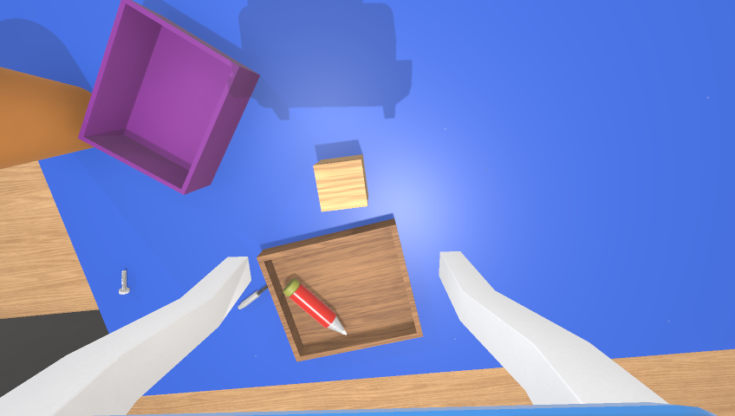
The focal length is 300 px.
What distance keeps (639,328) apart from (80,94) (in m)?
0.613

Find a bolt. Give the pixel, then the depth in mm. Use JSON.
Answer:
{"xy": [124, 284], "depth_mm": 330}

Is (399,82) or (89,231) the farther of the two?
(89,231)

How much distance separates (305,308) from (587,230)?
303 millimetres

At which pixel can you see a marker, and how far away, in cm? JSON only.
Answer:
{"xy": [313, 306], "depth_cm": 31.6}

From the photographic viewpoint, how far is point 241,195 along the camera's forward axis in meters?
0.306

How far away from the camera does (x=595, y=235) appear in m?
0.310

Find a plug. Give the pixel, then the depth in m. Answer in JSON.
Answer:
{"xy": [251, 298], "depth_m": 0.331}

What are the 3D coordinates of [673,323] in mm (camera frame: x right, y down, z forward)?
(343, 130, 337)

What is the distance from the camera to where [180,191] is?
0.260 m

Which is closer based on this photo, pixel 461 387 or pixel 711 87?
pixel 711 87

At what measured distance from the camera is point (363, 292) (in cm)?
33.0

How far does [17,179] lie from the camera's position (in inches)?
45.36

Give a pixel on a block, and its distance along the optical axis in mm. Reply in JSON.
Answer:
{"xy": [341, 183], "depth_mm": 258}

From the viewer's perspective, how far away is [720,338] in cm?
34.1

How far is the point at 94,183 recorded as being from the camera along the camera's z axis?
0.305 m

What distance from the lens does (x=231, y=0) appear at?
259 mm

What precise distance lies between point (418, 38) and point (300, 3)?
0.106 m

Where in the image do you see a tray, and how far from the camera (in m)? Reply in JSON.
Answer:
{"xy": [345, 289], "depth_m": 0.329}

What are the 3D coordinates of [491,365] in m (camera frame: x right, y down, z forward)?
(0.148, 0.187, 0.357)

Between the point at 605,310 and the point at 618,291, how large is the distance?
2.6 cm

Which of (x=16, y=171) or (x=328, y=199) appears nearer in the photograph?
(x=328, y=199)

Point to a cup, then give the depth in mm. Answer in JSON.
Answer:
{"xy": [39, 118], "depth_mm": 221}
